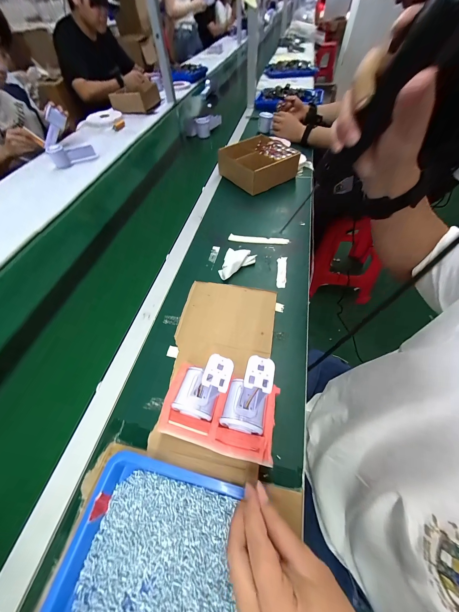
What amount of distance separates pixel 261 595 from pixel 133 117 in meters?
1.550

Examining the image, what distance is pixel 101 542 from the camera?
0.267 m

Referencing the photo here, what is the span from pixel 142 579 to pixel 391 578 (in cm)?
29.2

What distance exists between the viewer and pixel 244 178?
0.702 m

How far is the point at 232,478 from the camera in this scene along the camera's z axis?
29.8cm

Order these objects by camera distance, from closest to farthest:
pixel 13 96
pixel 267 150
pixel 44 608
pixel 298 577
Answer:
pixel 298 577 → pixel 44 608 → pixel 267 150 → pixel 13 96

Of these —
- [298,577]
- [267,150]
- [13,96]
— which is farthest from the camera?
[13,96]

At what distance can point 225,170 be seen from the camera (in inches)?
27.97

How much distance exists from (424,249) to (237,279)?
13.09 inches

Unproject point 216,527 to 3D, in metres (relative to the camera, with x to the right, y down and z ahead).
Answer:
(-0.016, 0.263, 0.266)

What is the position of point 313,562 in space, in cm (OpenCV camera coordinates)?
(6.9, 21.3, 18.6)

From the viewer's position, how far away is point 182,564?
253 millimetres

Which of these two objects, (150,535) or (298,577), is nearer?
(298,577)

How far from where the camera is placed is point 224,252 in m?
0.599

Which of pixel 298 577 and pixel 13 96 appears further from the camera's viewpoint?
pixel 13 96

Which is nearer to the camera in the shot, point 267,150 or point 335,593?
point 335,593

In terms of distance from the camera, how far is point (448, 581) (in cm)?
17.0

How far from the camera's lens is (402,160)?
9.48 inches

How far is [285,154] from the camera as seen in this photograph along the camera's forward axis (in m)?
0.682

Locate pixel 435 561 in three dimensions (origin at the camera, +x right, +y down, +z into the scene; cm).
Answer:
(16.5, 20.5, 18.0)

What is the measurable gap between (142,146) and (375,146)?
4.913ft

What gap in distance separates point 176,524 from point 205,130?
125.6cm

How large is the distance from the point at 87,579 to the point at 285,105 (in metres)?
1.418
